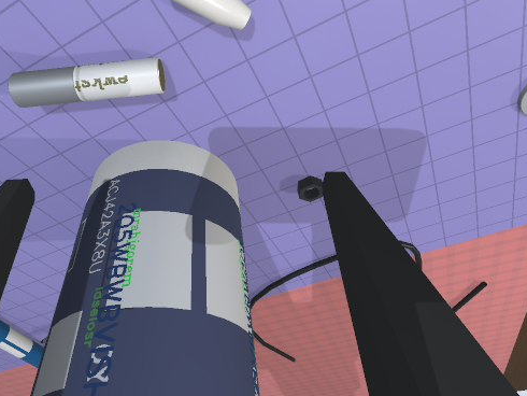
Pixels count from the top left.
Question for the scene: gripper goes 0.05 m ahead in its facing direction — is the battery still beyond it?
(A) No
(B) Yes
A
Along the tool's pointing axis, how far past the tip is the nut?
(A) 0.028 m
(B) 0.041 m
B
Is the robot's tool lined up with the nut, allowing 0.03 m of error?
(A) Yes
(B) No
B
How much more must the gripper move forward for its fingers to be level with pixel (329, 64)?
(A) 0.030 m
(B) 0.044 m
B
